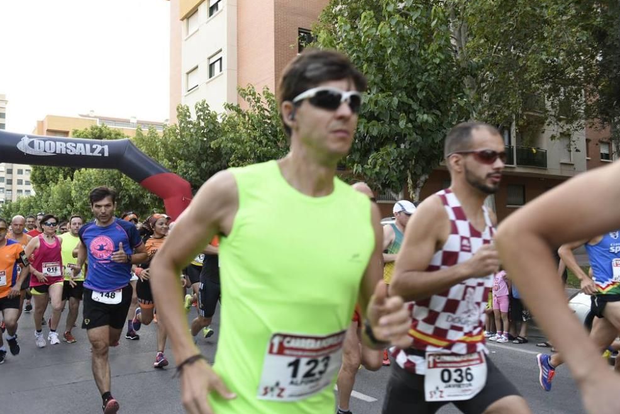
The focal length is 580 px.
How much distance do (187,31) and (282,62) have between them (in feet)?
32.3

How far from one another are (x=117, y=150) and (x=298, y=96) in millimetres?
10477

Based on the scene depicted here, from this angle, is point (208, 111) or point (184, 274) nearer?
point (184, 274)

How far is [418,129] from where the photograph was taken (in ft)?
41.2

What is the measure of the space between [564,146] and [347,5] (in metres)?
19.1

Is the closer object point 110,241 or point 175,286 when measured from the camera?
point 175,286

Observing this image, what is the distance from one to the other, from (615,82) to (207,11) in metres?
21.2

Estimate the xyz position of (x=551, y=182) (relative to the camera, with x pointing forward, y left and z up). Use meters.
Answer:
(31.70, -13.21, 1.36)

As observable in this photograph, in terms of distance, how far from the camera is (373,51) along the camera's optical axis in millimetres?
12314

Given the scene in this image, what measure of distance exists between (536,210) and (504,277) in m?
8.02

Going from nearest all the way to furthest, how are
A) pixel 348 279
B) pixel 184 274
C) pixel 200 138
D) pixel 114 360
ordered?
pixel 348 279, pixel 114 360, pixel 184 274, pixel 200 138

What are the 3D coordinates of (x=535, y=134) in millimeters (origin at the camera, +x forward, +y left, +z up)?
(25370, -9879, 3183)

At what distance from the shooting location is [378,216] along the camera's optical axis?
7.20 ft

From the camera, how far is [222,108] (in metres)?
27.6

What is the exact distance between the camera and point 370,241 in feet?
6.66

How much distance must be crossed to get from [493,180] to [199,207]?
1732mm

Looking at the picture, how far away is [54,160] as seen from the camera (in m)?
11.1

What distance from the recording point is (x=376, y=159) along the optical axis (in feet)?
41.4

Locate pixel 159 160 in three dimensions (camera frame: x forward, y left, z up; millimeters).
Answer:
(22697, 5909, 1813)

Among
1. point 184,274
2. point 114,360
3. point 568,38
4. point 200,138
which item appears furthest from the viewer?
point 200,138

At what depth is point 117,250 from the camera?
6.25 meters

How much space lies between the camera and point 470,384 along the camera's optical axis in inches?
109

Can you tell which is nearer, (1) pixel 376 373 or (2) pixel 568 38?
(1) pixel 376 373
